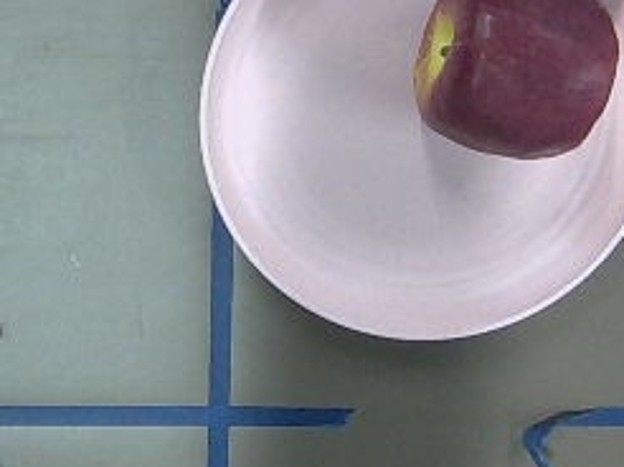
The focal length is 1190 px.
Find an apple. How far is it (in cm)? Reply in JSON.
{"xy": [516, 52], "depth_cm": 44.0}
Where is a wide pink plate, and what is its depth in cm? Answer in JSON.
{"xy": [404, 234], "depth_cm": 53.2}
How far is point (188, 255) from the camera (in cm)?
53.8
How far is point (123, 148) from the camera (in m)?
0.526
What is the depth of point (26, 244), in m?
0.534
